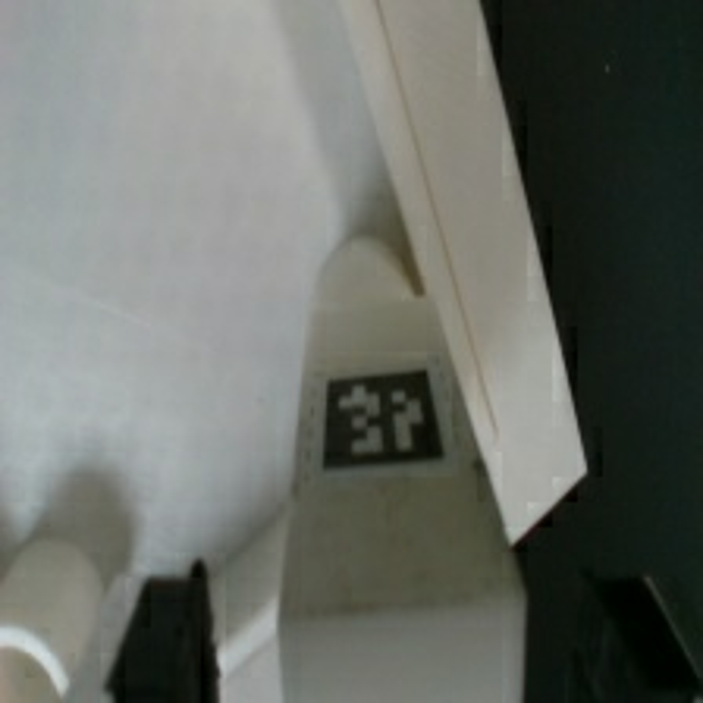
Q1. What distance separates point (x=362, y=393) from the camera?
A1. 9.5 centimeters

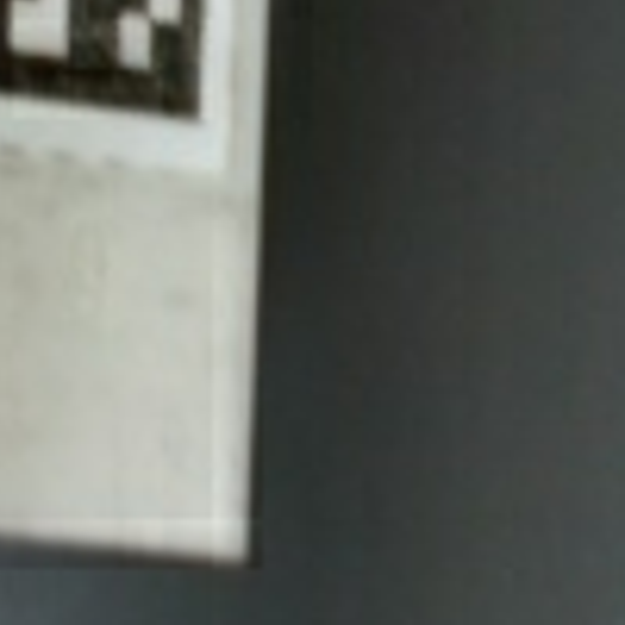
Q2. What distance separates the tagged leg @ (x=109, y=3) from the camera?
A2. 8.6 centimeters

